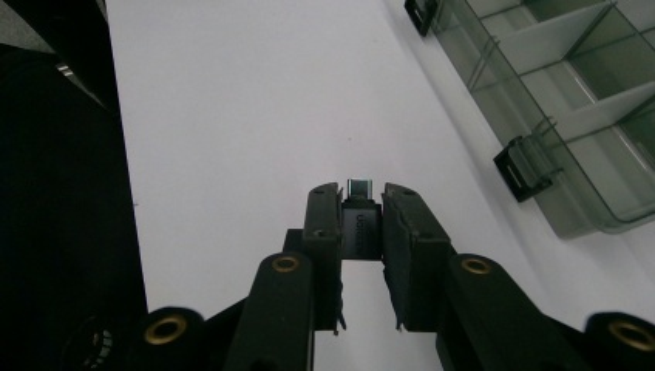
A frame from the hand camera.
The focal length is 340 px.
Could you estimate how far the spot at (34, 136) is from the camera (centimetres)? 24.4 cm
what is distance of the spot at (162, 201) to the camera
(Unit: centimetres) 19.3 cm
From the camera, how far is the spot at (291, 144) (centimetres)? 19.9 cm
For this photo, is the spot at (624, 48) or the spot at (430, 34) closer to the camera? the spot at (624, 48)
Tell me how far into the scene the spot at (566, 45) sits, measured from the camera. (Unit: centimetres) 18.6 cm
